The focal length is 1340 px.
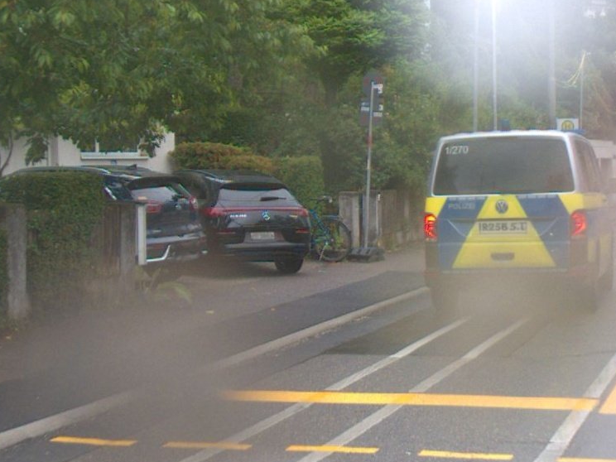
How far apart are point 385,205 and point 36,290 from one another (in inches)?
497

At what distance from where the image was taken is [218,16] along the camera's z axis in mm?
13194

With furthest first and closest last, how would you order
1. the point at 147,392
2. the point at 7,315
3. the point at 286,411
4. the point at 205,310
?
the point at 205,310 → the point at 7,315 → the point at 147,392 → the point at 286,411

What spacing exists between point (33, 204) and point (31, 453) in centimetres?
614

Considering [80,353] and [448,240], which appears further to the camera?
[448,240]

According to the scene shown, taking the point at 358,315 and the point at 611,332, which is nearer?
the point at 611,332

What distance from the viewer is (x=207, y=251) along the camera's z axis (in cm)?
1826

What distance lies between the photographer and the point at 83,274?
13785 millimetres

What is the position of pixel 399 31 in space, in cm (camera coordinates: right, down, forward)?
(178, -371, 2598)

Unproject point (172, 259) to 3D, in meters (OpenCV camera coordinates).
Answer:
(-1.73, 0.34, 17.33)

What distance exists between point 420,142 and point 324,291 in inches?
389

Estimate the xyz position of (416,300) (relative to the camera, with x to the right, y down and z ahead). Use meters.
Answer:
(1.35, 0.82, 16.60)

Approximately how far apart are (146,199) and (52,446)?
371 inches

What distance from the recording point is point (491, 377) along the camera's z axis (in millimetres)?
10067

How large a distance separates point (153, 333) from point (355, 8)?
549 inches

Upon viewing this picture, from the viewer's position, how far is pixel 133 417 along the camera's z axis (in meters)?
8.82

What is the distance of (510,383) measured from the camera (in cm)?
978

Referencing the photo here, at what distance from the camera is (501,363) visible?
10.8m

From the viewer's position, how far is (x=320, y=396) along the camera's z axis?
31.7 ft

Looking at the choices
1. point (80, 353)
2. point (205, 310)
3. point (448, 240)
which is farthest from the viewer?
point (205, 310)

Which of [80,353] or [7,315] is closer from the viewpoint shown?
[80,353]

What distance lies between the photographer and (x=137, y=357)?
11.4 metres

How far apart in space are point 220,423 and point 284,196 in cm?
1086
